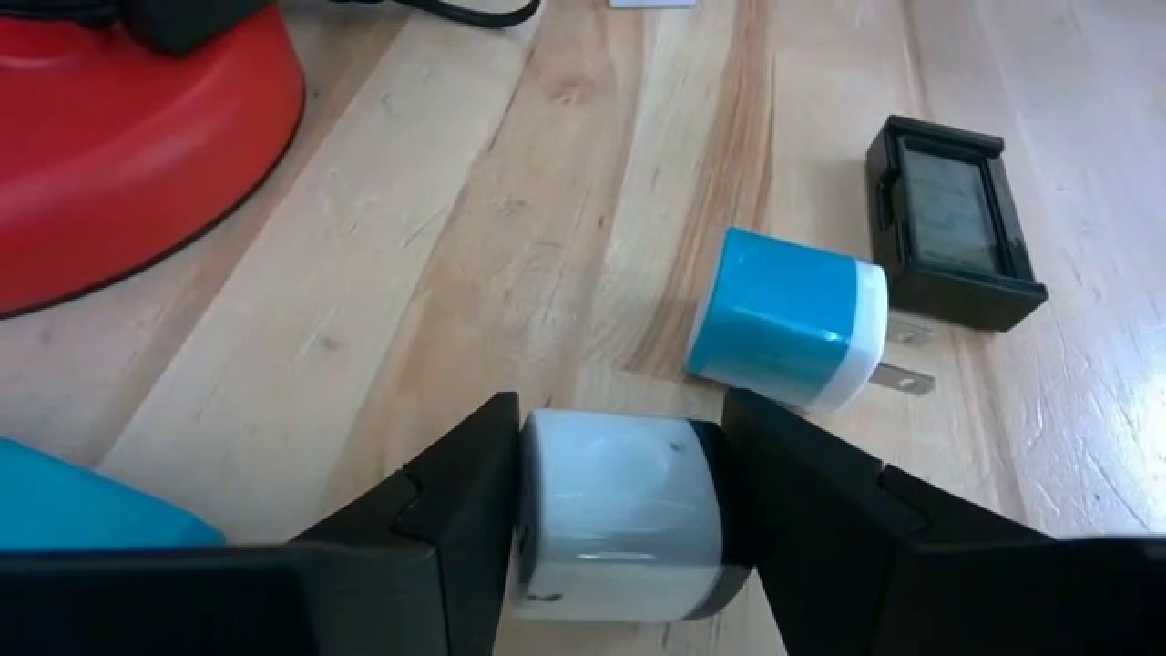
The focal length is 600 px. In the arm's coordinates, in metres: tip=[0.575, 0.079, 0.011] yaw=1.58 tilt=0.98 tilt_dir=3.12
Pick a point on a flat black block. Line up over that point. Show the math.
Flat black block: pixel (951, 219)
Spot straight below the gripper: (639, 424)
Offset right in the image ≈ 0.089 m
Offset up in the image ≈ 0.066 m
Image right, in the arm's axes = (cos(yaw), sin(yaw)) = (cos(1.58), sin(1.58)) = (-0.009, 1.000)
Image up, in the arm's axes = (-sin(yaw), cos(yaw)) = (-1.000, -0.009)
Move = offset right · image right + offset up · image up = 0.089 · (-0.009, 1.000) + 0.066 · (-1.000, -0.009) = (-0.067, 0.088) m
Goal = tip + move = (0.575, 0.079) + (-0.067, 0.088) = (0.508, 0.167) m
Distance to move = √((-0.067)² + 0.088²) = 0.111 m
Lined up to begin with (within 0.02 m)? 0.111 ≥ 0.02, so no
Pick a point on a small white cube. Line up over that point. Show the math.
Small white cube: pixel (611, 502)
Spot straight below the gripper: (639, 424)
Offset right in the image ≈ -0.006 m
Offset up in the image ≈ -0.019 m
Image right, in the arm's axes = (cos(yaw), sin(yaw)) = (cos(1.58), sin(1.58)) = (-0.009, 1.000)
Image up, in the arm's axes = (-sin(yaw), cos(yaw)) = (-1.000, -0.009)
Move = offset right · image right + offset up · image up = -0.006 · (-0.009, 1.000) + (-0.019) · (-1.000, -0.009) = (0.019, -0.006) m
Goal = tip + move = (0.575, 0.079) + (0.019, -0.006) = (0.594, 0.073) m
Distance to move = √(0.019² + (-0.006)²) = 0.01992 m
Lined up to begin with (within 0.02 m)? 0.01992 < 0.02, so yes
